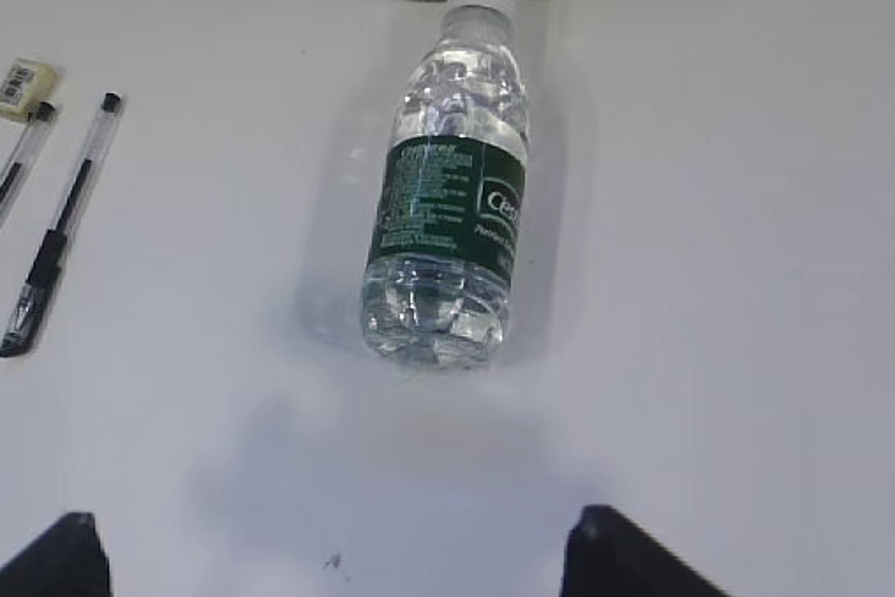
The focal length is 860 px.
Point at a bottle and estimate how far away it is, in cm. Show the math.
Position in the image: (446, 229)
Endpoints: (386, 163), (524, 179)
Size in the image = sqrt((524 - 386)^2 + (179 - 163)^2) = 139 px
Physical size: about 5.7 cm
Distance = focal length * physical size / size in the image = 860 * 5.7 / 139 = 35.3 cm
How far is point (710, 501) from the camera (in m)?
0.338
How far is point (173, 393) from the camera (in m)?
0.402
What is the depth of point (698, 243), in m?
0.372
